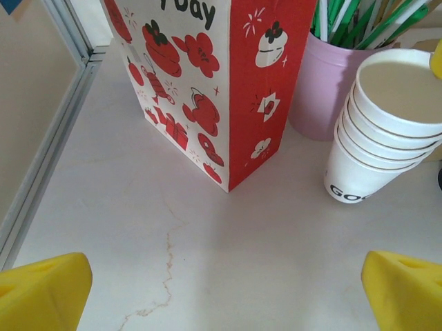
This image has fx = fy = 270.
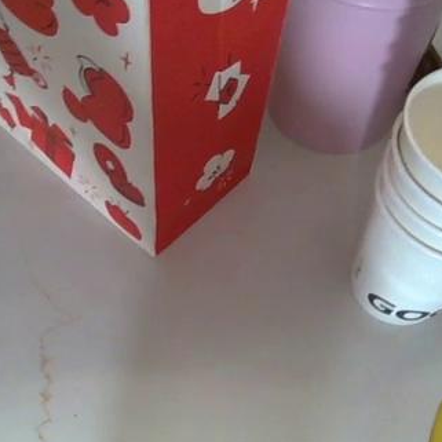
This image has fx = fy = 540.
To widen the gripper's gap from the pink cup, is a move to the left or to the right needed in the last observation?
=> left
